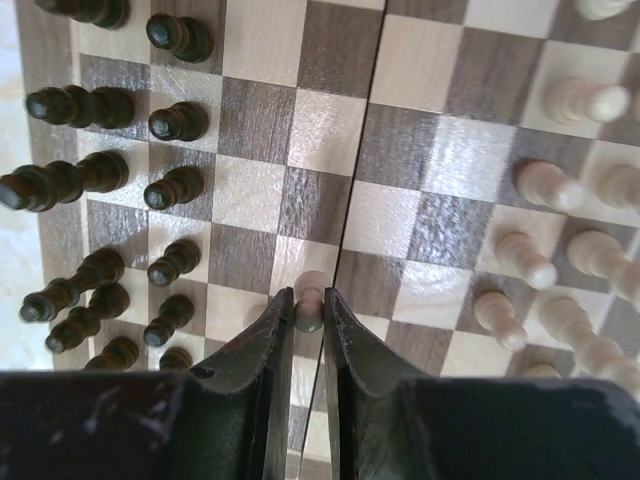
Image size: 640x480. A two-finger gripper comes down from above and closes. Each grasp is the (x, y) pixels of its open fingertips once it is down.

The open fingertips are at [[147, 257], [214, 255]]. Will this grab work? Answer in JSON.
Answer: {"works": true}

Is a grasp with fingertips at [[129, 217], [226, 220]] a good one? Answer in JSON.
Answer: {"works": false, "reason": "misses"}

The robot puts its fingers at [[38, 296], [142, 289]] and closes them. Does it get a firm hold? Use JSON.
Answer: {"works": true}

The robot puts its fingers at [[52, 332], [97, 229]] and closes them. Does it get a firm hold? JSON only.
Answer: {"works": true}

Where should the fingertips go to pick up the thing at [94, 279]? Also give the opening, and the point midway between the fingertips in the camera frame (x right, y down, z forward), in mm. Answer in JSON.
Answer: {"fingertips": [[69, 231], [110, 352]], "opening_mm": 60, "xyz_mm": [-102, 23, 174]}

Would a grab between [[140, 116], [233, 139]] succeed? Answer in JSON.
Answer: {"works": true}

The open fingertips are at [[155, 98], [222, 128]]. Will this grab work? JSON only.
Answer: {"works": true}

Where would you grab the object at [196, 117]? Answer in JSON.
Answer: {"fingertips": [[177, 82], [193, 155]]}

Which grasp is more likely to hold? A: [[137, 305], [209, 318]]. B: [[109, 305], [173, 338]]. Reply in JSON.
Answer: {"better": "A", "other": "slips"}

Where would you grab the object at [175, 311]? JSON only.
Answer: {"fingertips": [[143, 289], [204, 338]]}

